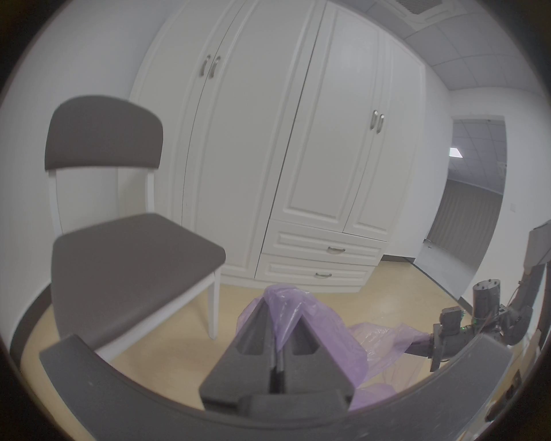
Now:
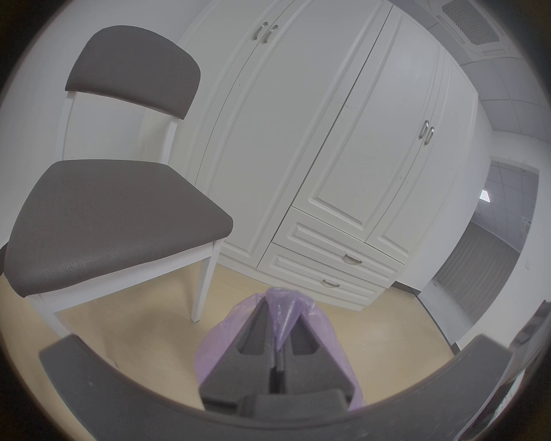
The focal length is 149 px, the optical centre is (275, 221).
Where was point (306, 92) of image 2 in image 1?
[259, 116]
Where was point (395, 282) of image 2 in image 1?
[385, 257]
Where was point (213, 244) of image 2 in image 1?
[213, 272]
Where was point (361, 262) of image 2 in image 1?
[344, 250]
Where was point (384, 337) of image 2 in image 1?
[387, 309]
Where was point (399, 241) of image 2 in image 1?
[374, 223]
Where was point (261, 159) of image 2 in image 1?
[234, 186]
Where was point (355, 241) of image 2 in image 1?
[333, 233]
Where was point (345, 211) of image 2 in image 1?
[318, 211]
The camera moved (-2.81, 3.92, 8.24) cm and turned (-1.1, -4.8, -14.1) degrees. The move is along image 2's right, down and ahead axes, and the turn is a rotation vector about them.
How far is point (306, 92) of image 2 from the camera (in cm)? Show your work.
In image 1: (259, 116)
Lens distortion: too large to triangulate
Estimated depth ≈ 42.1 cm
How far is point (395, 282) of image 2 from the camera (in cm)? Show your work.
In image 1: (385, 257)
Lens distortion: too large to triangulate
Estimated depth ≈ 144.0 cm
